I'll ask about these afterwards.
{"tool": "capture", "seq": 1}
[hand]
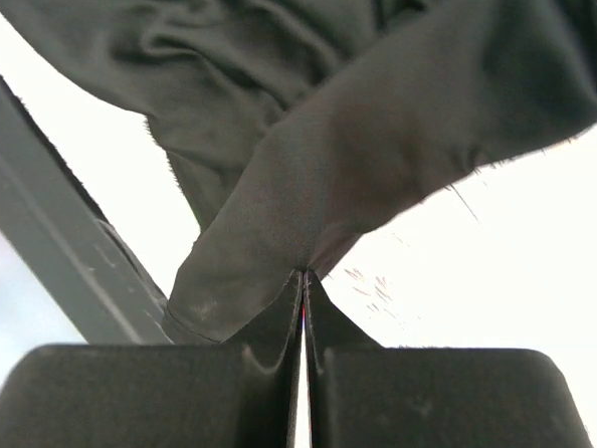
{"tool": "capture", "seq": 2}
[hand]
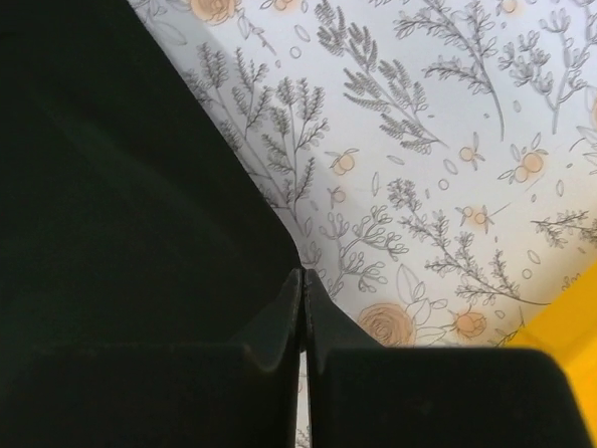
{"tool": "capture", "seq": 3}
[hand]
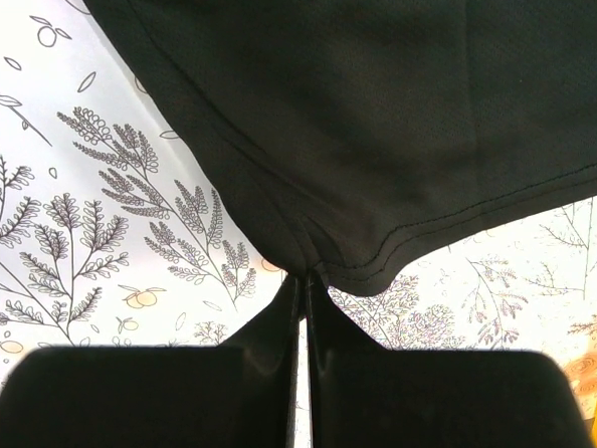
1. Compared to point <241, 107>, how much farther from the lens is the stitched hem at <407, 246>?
46 millimeters.
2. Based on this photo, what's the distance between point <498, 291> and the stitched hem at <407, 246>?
77 millimeters.
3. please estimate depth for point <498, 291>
217 millimeters.
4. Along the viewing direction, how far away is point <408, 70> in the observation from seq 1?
149 millimeters.
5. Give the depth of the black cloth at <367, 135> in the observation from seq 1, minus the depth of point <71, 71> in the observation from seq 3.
44 millimeters.
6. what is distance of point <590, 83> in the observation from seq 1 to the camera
127 millimeters.
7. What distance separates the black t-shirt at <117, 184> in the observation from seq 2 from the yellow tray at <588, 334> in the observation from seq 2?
264 millimeters.
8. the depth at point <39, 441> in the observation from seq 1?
30 millimeters.
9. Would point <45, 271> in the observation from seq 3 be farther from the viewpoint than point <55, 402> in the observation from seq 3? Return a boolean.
True
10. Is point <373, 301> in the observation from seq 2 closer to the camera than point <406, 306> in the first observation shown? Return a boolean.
False
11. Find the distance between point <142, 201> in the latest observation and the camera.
149 millimeters.
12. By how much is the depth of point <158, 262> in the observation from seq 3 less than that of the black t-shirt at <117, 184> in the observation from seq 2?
58 millimeters.
